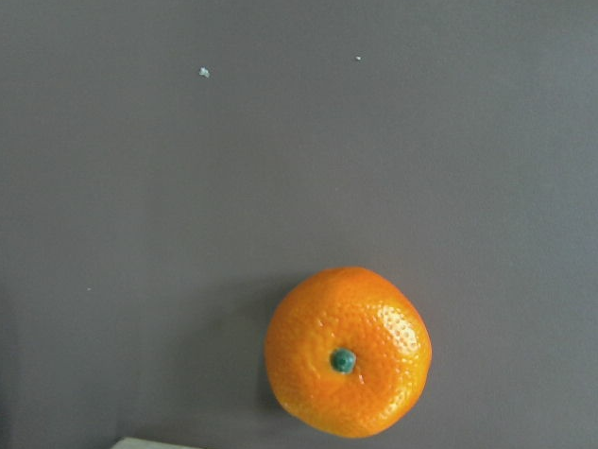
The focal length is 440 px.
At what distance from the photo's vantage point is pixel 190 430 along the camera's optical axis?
9.26 inches

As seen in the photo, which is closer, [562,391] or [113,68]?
[562,391]

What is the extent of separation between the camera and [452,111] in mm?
224

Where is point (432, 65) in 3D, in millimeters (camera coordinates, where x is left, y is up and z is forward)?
(-69, 82, 226)

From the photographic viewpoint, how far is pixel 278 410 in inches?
9.03

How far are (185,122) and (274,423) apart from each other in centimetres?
16.9

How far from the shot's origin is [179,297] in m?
0.239

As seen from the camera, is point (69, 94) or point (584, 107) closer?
point (584, 107)

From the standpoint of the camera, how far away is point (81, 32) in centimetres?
25.3

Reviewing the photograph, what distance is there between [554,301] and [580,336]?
0.83 inches

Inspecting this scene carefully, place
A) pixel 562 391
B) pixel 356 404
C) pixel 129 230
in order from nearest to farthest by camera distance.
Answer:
pixel 356 404
pixel 562 391
pixel 129 230

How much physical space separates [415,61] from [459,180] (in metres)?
0.066

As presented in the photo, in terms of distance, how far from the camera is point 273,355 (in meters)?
0.181

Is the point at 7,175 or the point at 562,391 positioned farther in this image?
the point at 7,175

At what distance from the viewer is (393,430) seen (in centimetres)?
22.2

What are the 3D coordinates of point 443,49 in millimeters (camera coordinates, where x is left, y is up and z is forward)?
(-75, 90, 225)

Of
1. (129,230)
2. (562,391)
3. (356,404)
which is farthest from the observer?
(129,230)

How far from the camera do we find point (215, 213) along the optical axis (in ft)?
0.782

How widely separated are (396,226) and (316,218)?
0.042m

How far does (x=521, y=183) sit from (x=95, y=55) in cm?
24.3

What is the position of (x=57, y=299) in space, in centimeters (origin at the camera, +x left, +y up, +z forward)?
(13.8, -4.3, 24.8)

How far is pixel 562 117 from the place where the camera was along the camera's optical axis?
217mm

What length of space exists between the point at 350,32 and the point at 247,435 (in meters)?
0.220
